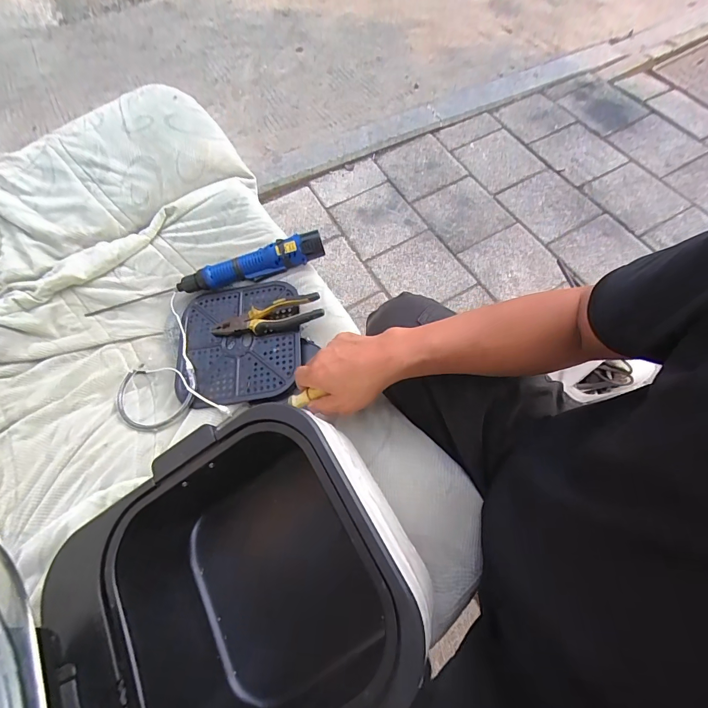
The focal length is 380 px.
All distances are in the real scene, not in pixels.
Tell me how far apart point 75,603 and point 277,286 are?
488 mm

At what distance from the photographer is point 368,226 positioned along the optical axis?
116.0 centimetres

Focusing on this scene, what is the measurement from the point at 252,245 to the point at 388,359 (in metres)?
0.42

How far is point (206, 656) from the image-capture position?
41.7 cm

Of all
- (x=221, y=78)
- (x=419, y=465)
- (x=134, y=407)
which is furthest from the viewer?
(x=221, y=78)

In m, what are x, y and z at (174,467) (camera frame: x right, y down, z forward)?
(-0.183, 0.116, 0.387)

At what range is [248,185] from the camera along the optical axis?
0.78 metres

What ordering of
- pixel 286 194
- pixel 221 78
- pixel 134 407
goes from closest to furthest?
pixel 134 407, pixel 286 194, pixel 221 78

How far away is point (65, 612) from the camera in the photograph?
0.37 meters

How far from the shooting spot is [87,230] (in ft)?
2.32

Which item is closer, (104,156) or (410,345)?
(410,345)

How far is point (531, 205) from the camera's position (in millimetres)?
1203

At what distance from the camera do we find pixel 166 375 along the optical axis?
2.101 feet

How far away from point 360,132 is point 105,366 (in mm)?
1071

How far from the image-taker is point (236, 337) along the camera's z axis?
0.64 meters

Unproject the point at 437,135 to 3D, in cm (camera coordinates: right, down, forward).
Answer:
(28.0, -73.4, 127.2)

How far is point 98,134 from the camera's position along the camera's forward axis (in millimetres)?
744

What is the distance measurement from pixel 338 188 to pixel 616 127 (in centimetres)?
102.7

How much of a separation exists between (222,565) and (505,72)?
176.9 centimetres

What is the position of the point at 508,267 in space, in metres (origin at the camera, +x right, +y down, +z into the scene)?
(0.450, -0.254, 1.105)

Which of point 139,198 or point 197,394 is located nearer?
point 197,394

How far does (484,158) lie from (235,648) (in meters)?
1.41
